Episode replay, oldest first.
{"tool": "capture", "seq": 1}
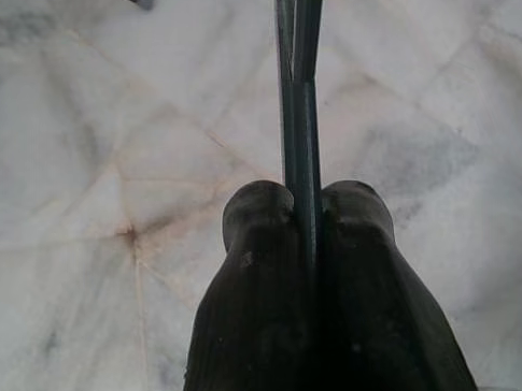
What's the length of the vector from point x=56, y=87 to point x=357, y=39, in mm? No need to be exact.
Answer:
About 596 millimetres apart.
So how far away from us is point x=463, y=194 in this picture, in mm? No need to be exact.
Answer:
Looks like 696 millimetres.
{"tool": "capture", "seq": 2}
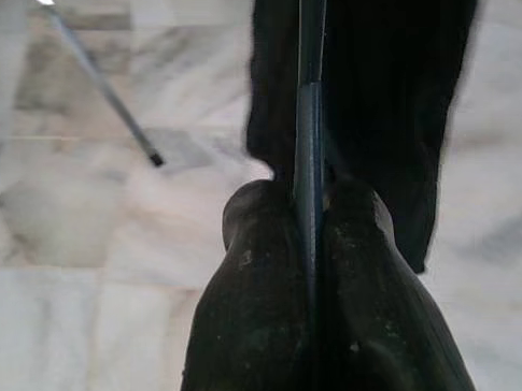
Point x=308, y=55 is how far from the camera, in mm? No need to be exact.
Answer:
It's about 88 millimetres away.
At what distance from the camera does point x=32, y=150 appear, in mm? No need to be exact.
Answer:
Estimated at 1042 millimetres.
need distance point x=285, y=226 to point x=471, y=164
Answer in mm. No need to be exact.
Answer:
The distance is about 908 millimetres.
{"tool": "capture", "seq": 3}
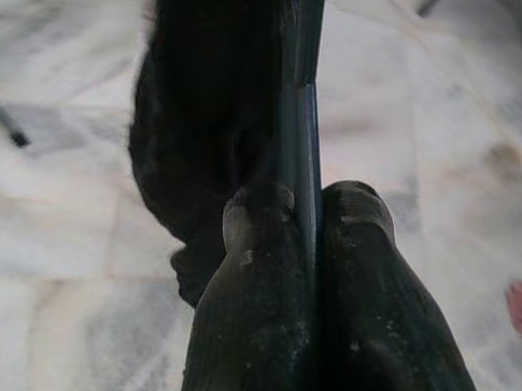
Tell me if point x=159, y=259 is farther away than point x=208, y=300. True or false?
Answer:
True
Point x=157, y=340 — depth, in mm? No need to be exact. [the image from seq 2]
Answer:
Around 832 millimetres.
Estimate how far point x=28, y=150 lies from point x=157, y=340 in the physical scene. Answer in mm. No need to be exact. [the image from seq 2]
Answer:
About 562 millimetres apart.
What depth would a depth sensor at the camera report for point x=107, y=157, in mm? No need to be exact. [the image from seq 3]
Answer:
About 889 millimetres from the camera.
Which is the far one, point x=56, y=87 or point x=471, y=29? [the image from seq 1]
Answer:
Point x=56, y=87 is farther.
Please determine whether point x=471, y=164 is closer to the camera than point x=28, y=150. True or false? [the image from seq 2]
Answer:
True
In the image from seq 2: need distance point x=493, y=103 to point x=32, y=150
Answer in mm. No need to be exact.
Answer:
Around 1047 millimetres, point to point.
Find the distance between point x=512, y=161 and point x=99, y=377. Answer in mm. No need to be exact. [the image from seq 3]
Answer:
My estimate is 936 millimetres.
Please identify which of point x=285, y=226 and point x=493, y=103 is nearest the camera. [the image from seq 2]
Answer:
The closer one is point x=285, y=226.
